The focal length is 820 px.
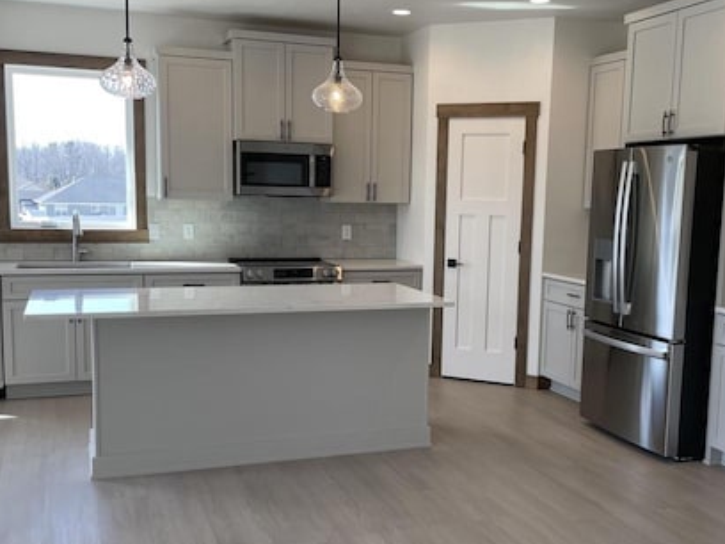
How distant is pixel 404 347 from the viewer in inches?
187

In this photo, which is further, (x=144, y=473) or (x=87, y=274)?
(x=87, y=274)

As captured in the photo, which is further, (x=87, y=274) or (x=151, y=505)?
(x=87, y=274)

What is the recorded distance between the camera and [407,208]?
6.93 meters

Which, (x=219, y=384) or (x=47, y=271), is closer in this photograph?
(x=219, y=384)

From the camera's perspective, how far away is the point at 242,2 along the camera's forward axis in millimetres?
5845

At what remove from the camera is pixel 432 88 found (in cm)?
642

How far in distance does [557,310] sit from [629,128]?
146cm

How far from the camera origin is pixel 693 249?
14.5 ft

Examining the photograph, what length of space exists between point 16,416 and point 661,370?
3.98m

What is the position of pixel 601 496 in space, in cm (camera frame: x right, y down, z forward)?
(119, 112, 400)

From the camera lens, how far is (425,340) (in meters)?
4.76

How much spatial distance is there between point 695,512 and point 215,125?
14.2 ft

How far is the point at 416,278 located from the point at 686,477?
2.84 metres

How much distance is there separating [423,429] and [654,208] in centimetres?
182

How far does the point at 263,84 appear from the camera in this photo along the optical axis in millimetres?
6373

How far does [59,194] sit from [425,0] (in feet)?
10.0

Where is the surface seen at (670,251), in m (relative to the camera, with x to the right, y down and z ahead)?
(1.69, -0.11, 4.42)

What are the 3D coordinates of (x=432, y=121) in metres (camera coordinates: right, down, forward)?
(0.55, -1.17, 6.45)

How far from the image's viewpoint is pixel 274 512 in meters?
3.79

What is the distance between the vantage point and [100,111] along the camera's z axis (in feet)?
21.0
